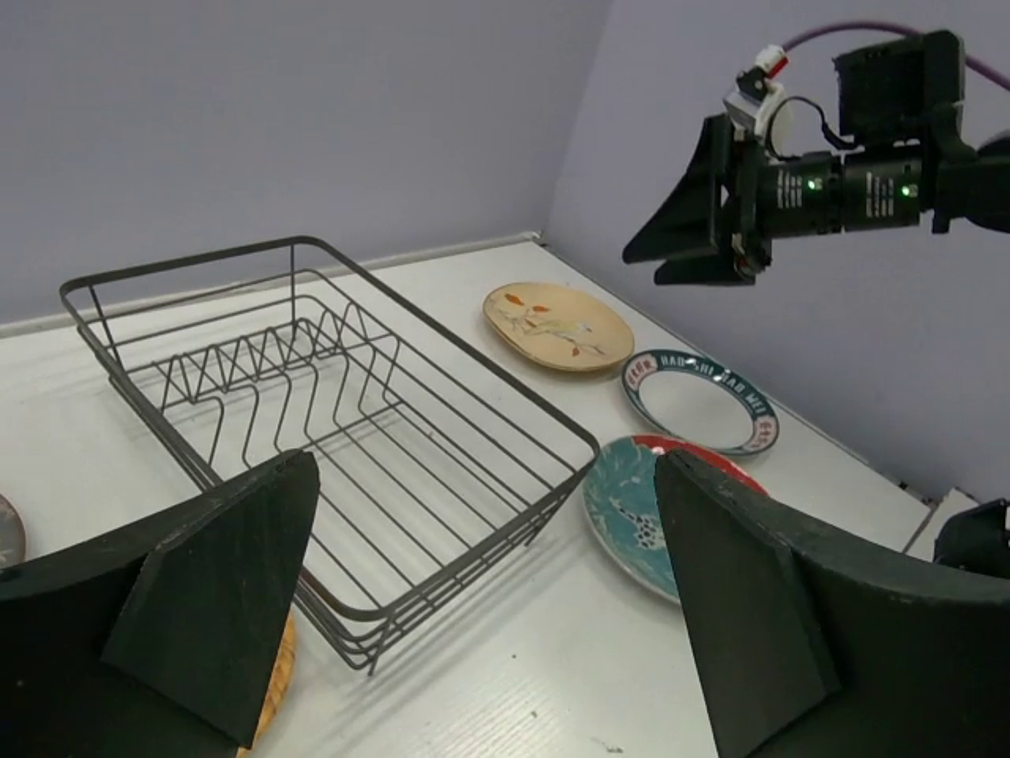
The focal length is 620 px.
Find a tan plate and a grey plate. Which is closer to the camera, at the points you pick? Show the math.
Tan plate: at (556, 324), depth ≈ 84.4 cm
Grey plate: at (11, 529), depth ≈ 42.2 cm
Compare the depths: 42.2 < 84.4
Answer: grey plate
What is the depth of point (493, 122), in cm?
88.9
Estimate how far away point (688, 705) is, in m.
0.456
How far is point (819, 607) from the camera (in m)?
0.071
